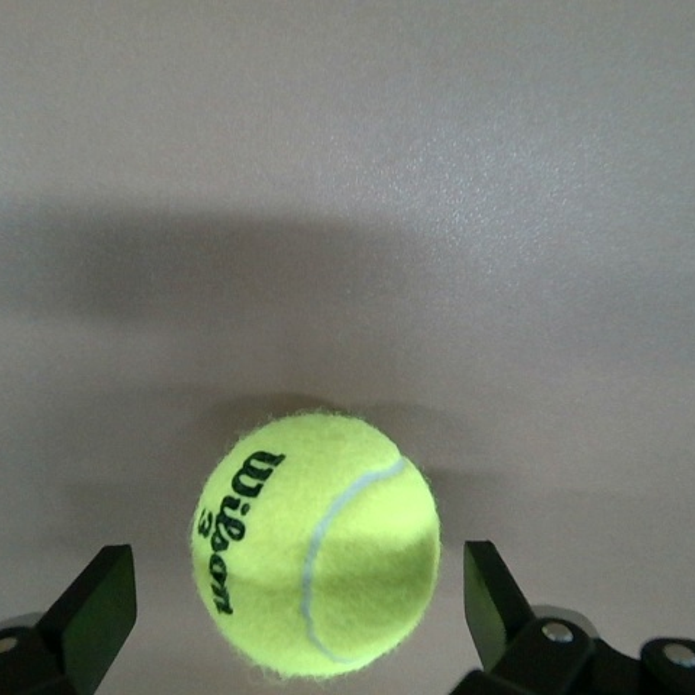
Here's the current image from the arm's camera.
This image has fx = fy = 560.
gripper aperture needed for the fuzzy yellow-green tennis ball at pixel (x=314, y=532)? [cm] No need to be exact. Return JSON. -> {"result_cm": 6}
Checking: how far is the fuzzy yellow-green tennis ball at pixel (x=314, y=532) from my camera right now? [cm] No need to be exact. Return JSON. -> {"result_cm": 13}
